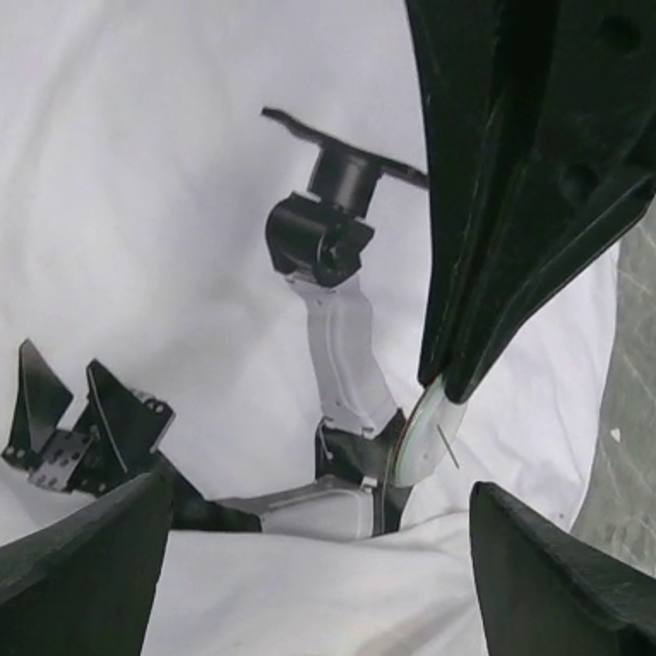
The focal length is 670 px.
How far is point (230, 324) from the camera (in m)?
0.35
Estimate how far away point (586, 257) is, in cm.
18.6
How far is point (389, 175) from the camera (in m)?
0.41
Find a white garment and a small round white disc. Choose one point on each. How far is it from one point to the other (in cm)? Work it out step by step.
White garment: at (59, 175), depth: about 32.9 cm
Small round white disc: at (435, 420), depth: about 19.3 cm
Offset in the image plane: about 20.6 cm
Depth offset = 32.9 - 19.3 = 13.6 cm
Total distance = sqrt(offset in the image plane^2 + depth offset^2) = sqrt(20.6^2 + 13.6^2) = 24.7 cm
